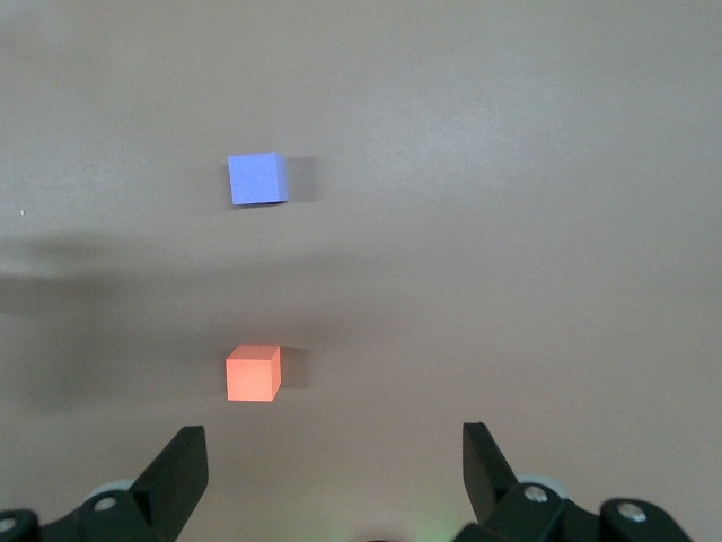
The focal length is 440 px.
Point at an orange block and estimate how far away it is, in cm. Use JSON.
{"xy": [252, 366], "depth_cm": 58.6}
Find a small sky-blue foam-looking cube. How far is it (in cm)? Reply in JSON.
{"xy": [256, 174], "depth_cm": 54.1}
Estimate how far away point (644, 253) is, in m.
0.60
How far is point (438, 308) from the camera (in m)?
0.63
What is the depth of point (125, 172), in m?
0.60
